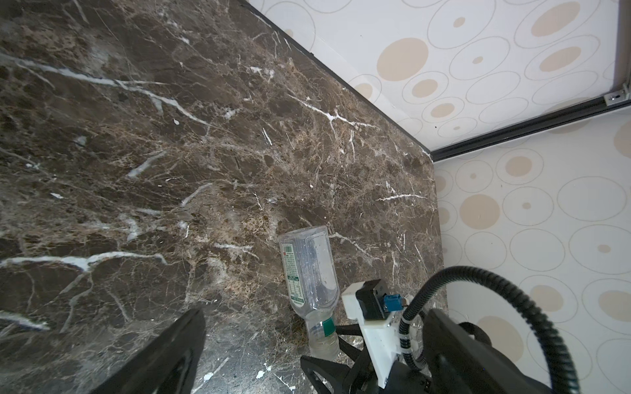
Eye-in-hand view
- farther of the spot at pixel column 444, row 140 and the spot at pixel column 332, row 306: spot at pixel column 444, row 140
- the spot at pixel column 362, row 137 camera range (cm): 50.4
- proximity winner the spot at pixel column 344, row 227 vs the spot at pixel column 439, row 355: spot at pixel column 439, row 355
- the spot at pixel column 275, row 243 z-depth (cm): 31.3
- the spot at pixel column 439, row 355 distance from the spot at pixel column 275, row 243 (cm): 25.1
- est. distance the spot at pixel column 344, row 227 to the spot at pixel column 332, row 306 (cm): 15.2
